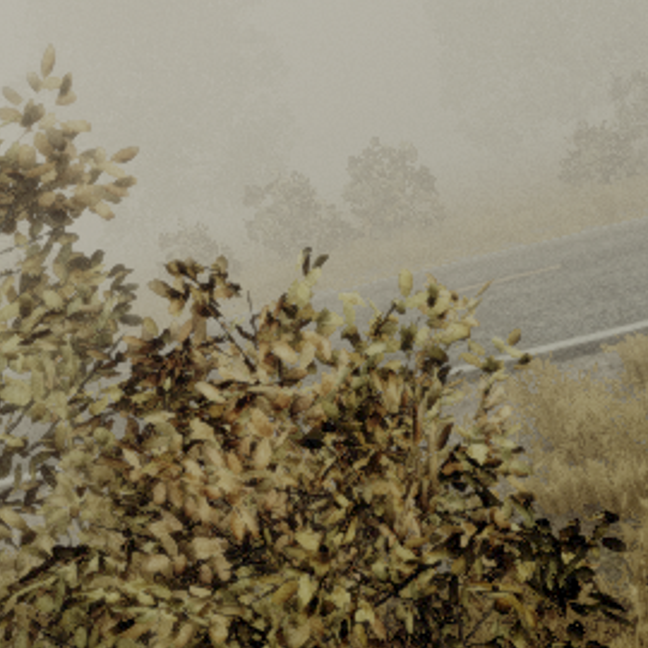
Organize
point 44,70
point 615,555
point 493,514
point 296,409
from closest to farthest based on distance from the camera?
1. point 296,409
2. point 493,514
3. point 44,70
4. point 615,555

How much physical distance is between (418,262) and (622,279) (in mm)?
7507

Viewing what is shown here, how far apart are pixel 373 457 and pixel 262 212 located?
19.4 meters

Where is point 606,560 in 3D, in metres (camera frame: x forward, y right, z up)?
(5.26, 1.75, -1.40)

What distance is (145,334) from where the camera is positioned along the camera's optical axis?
162 inches

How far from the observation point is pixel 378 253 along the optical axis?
2010 cm

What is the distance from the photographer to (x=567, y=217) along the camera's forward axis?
61.5 feet

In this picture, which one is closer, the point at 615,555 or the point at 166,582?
the point at 166,582

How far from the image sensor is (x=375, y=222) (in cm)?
2249

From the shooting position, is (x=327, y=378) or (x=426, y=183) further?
(x=426, y=183)

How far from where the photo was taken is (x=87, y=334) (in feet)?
13.4

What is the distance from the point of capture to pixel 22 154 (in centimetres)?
331

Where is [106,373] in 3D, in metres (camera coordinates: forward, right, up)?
(3.28, -0.91, -0.18)

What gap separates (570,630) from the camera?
2.58m

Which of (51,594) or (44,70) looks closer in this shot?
(51,594)

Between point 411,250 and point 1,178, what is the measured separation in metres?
14.7

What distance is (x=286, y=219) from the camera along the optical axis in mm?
21960

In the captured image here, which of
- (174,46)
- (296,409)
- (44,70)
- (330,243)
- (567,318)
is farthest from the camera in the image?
(174,46)

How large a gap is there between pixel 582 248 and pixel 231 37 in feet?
95.3
